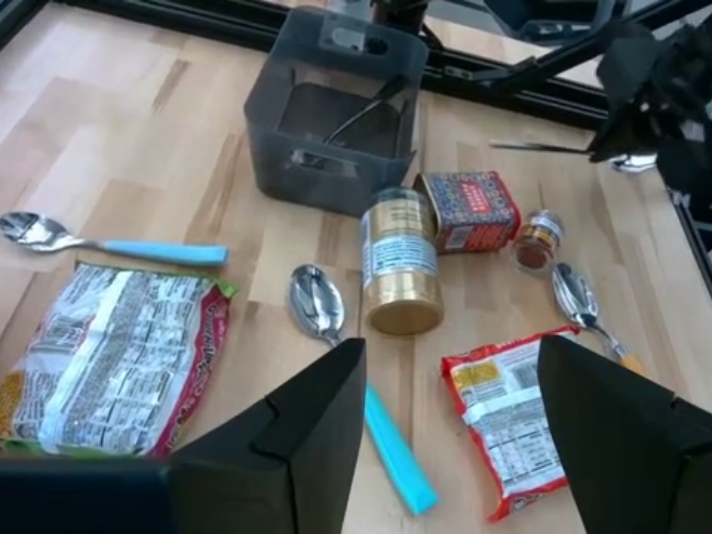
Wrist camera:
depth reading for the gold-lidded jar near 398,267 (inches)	13.7
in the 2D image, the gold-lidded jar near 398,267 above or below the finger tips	above
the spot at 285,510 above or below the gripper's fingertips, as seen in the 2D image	below
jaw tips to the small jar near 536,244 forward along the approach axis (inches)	12.6
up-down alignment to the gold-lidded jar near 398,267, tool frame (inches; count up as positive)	-2.4
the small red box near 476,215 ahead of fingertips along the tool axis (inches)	12.2
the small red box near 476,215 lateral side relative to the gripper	right
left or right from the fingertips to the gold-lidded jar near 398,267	left
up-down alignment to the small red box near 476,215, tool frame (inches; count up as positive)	-1.6
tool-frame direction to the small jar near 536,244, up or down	down
